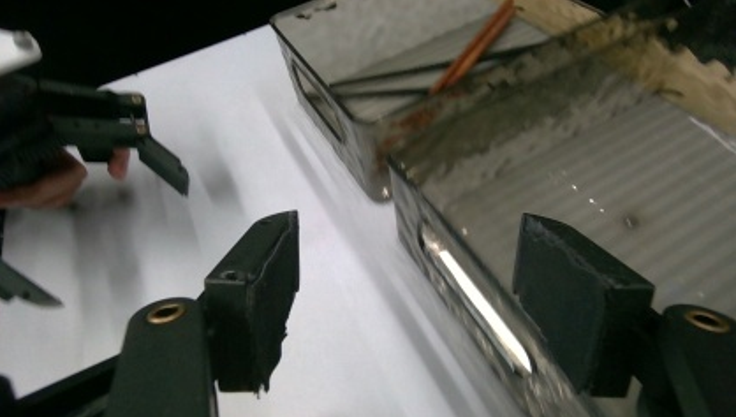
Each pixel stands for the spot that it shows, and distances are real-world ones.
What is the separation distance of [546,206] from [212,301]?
0.773 feet

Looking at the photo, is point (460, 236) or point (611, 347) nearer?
point (611, 347)

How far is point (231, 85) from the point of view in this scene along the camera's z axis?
0.386 m

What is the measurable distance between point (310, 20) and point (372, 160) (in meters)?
0.155

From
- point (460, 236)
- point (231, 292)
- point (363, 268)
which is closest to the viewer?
point (231, 292)

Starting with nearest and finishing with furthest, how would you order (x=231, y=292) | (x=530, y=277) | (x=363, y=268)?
(x=231, y=292) < (x=530, y=277) < (x=363, y=268)

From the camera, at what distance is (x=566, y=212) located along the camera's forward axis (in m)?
0.248

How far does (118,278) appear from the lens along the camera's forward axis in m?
0.266

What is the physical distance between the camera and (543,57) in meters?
0.240

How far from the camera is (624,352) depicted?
0.229ft

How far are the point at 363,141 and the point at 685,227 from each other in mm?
203

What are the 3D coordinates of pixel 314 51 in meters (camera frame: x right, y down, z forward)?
(-0.047, -0.137, 0.334)

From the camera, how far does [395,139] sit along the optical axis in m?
0.225

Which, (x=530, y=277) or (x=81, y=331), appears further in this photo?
(x=81, y=331)

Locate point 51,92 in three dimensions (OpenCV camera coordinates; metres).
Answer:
(-0.191, -0.070, 0.230)

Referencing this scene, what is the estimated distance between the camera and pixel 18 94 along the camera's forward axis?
8.62 inches

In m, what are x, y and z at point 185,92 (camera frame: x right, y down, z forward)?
(-0.185, -0.118, 0.389)

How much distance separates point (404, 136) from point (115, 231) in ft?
0.765

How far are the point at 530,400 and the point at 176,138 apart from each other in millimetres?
340

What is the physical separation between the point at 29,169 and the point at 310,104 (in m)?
0.189

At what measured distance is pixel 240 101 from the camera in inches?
14.56

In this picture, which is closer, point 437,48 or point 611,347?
point 611,347

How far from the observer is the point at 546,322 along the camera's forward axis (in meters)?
0.087
